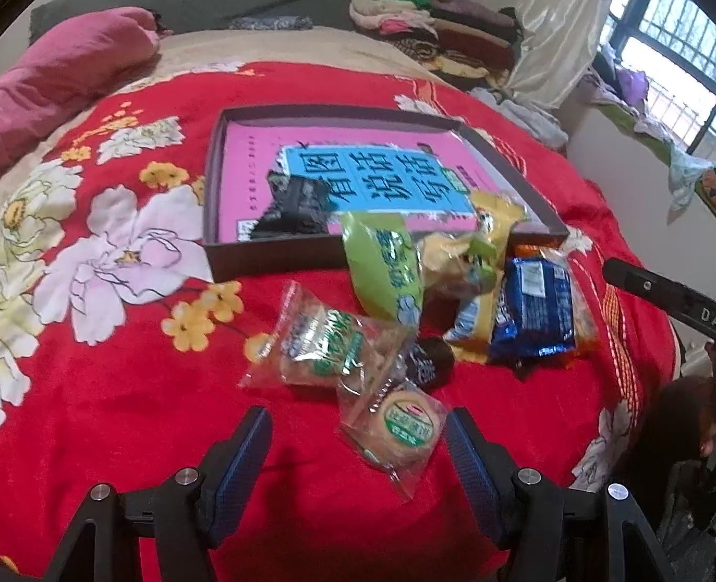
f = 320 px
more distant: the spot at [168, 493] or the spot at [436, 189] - The spot at [436, 189].
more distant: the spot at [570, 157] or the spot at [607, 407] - The spot at [570, 157].
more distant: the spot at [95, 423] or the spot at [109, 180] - The spot at [109, 180].
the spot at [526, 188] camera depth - 29.9 cm.
